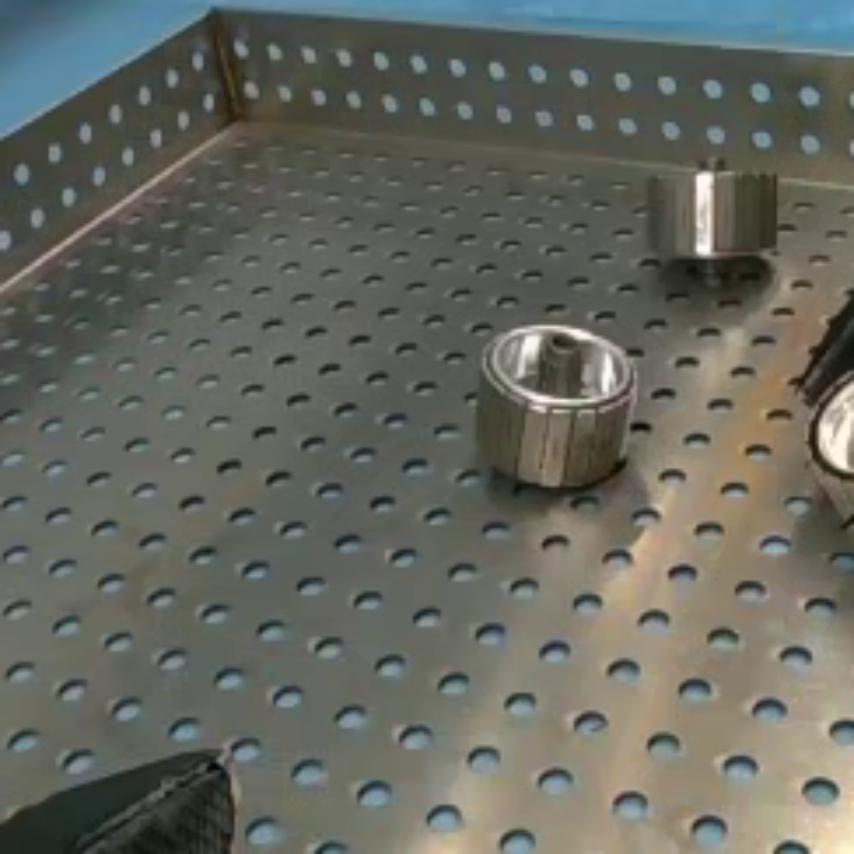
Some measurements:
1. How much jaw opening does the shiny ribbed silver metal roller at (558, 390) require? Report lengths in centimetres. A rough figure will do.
The shiny ribbed silver metal roller at (558, 390): about 4 centimetres.
